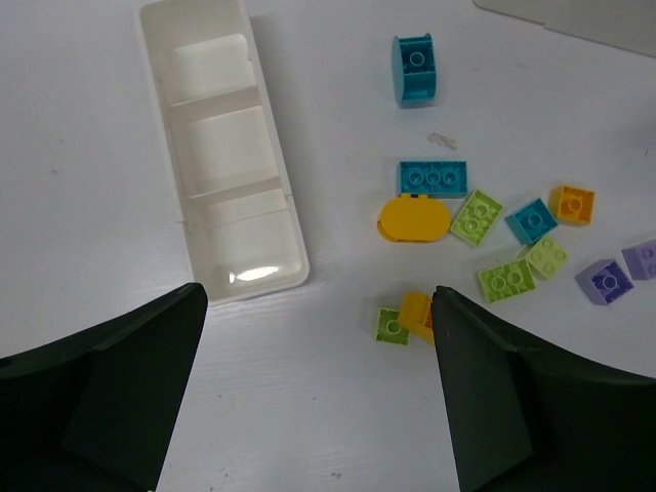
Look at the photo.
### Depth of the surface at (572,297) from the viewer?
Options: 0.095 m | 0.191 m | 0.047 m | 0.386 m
0.386 m

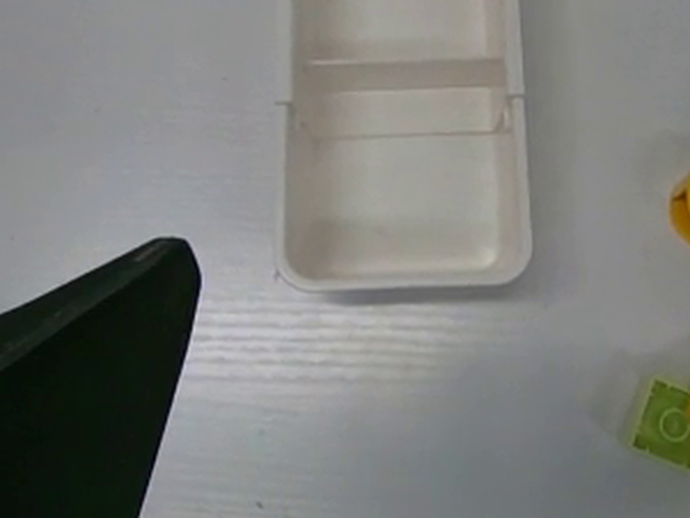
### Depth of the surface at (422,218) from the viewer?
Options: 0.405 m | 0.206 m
0.405 m

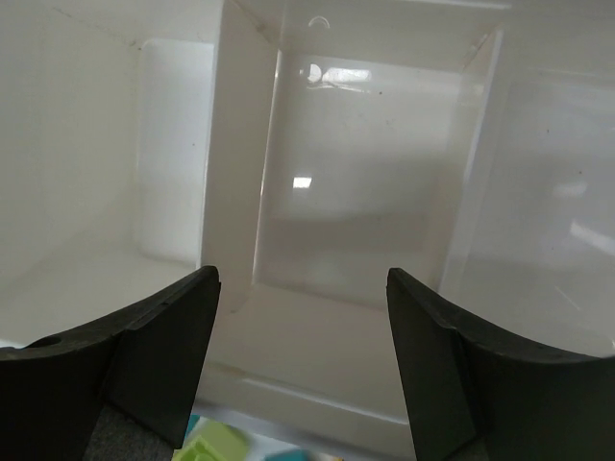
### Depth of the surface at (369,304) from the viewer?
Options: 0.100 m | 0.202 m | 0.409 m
0.202 m

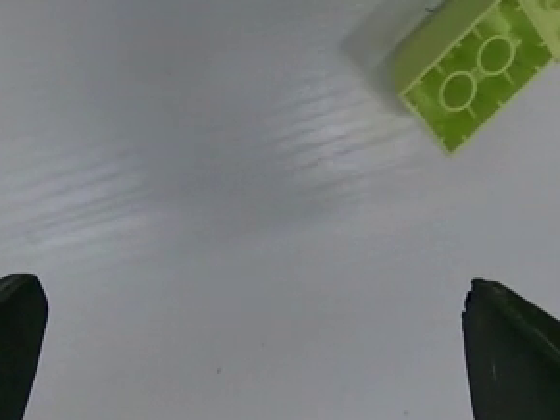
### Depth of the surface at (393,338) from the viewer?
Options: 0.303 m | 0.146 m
0.303 m

